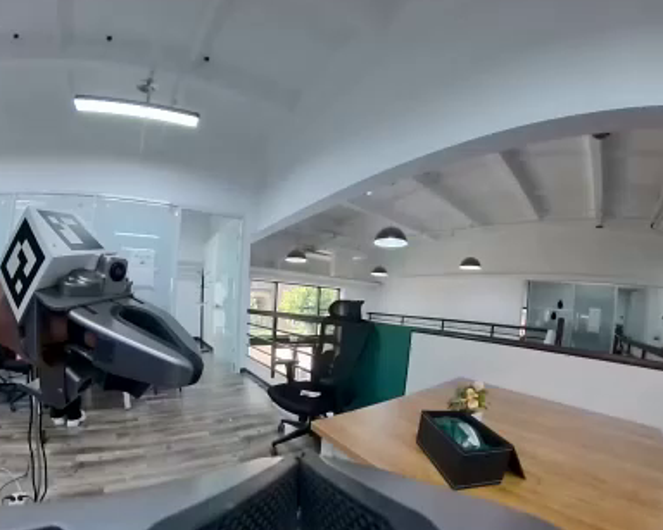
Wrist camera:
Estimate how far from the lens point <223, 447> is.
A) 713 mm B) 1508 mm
B

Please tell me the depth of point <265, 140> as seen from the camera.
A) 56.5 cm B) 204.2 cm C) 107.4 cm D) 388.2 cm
D

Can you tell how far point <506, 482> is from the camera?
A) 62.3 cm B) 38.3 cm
B

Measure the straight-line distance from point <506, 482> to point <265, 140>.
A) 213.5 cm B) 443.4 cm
B

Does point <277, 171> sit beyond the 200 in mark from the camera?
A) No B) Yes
A

